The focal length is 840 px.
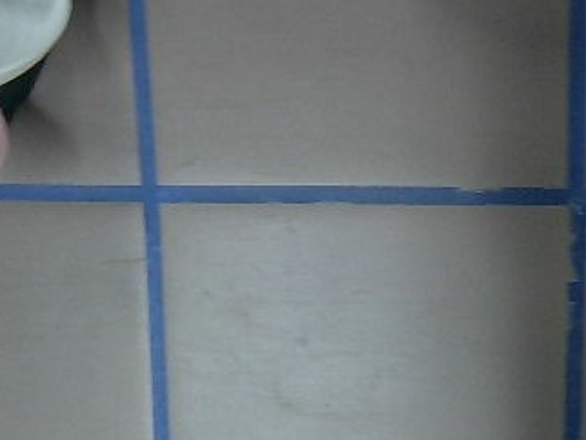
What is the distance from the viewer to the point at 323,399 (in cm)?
49.1

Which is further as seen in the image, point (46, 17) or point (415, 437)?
point (415, 437)

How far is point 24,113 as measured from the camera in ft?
1.641

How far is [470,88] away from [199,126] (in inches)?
5.97

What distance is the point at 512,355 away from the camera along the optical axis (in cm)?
47.3

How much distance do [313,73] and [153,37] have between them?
0.093 metres

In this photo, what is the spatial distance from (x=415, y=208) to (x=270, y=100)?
101 mm

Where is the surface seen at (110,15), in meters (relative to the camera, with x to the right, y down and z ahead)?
(-0.103, -0.115, 0.487)

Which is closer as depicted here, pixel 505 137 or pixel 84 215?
pixel 505 137

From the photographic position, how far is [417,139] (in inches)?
18.49

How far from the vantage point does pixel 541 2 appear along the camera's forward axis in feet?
1.490

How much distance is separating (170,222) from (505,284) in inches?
7.66

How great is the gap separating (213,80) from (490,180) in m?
0.164

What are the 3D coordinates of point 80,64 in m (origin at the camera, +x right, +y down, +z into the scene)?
(-0.122, -0.089, 0.492)

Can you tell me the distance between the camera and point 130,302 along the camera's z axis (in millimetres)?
502

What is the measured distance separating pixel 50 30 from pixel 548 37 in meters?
0.257

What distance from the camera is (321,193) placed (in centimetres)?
48.0

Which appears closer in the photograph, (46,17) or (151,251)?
(46,17)

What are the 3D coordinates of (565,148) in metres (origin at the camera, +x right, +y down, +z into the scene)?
(0.146, -0.038, 0.459)

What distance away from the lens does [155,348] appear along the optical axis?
0.503m

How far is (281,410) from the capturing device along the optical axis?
49.5 cm
